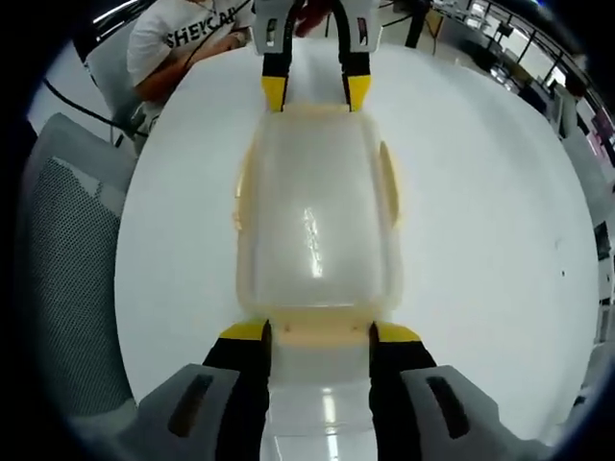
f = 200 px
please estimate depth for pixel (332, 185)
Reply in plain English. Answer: 15.2cm, roughly.
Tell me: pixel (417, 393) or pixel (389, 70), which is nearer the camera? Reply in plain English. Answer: Pixel (417, 393) sits closer.
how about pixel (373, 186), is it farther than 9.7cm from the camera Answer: yep
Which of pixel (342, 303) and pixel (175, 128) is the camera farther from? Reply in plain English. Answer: Pixel (175, 128), I'd say.
